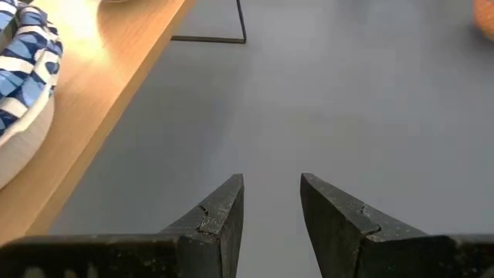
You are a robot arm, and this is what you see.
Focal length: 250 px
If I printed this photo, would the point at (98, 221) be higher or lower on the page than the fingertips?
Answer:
lower
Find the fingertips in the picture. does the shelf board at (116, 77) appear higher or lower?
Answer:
higher
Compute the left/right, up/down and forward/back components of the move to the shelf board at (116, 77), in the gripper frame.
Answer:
left 11.6 cm / up 3.6 cm / forward 10.5 cm
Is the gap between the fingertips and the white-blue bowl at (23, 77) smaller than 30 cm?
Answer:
yes
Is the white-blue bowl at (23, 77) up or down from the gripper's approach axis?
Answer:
up
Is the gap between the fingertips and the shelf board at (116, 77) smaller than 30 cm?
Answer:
yes
